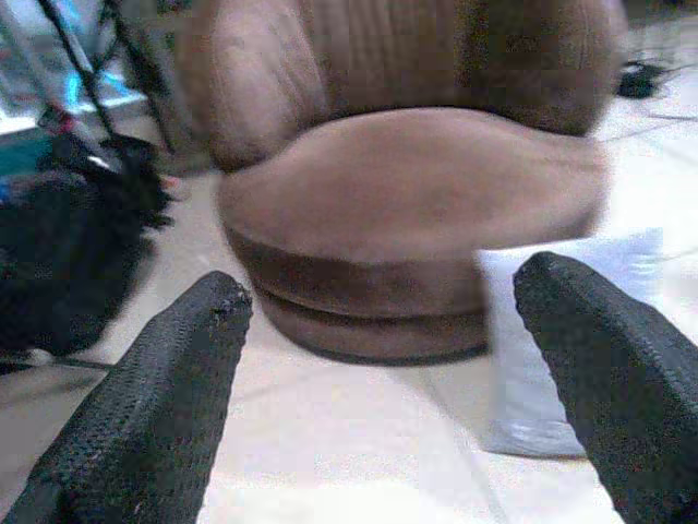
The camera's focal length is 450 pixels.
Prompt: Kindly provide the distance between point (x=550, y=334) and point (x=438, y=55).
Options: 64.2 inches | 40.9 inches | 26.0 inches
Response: 40.9 inches

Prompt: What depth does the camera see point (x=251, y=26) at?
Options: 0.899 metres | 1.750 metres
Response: 0.899 metres

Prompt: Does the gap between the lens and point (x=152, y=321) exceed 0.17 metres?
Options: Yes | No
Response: No

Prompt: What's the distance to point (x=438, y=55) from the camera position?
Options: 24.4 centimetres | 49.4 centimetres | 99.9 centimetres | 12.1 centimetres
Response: 99.9 centimetres

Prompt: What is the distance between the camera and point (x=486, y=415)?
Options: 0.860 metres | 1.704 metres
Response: 0.860 metres

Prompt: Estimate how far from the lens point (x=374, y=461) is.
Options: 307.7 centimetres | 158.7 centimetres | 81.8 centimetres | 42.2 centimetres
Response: 81.8 centimetres

